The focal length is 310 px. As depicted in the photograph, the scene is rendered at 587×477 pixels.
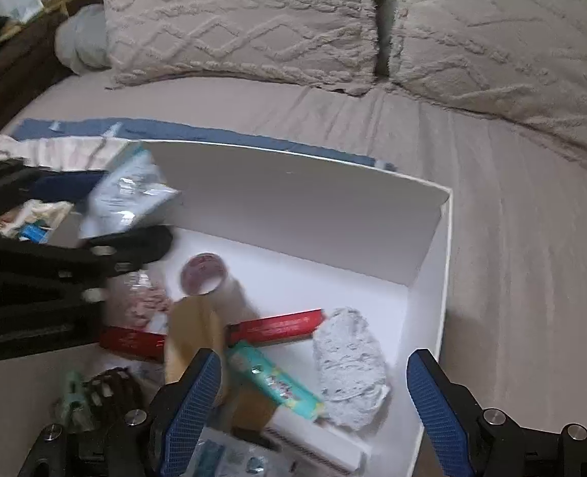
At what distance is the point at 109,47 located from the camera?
582mm

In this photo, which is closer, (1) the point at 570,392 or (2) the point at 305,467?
(2) the point at 305,467

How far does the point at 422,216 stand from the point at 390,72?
431mm

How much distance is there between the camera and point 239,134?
15.56 inches

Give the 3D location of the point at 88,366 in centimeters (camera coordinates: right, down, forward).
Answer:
(-19.0, 11.0, 22.7)

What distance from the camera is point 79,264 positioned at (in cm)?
9.6

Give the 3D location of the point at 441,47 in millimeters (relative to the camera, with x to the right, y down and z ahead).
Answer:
(232, -322, 407)

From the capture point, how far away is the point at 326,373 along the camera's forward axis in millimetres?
185

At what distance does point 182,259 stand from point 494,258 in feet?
1.039

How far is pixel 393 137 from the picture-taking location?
0.418 meters

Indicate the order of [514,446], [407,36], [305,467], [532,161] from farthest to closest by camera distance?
[407,36] > [532,161] > [305,467] > [514,446]

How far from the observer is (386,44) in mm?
490

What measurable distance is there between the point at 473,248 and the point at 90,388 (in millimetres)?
368

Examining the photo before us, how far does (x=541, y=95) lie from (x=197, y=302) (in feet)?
1.941

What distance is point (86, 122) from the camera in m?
0.487

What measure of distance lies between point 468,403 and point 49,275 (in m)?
0.143

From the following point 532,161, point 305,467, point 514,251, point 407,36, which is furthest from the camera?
point 407,36

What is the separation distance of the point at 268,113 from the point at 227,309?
348 mm

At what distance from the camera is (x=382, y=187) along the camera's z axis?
0.189 meters

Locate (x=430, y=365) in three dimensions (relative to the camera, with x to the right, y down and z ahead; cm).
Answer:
(4.6, 4.2, 9.3)

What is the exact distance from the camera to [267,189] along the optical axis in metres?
0.232

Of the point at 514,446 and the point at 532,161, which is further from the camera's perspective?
the point at 532,161
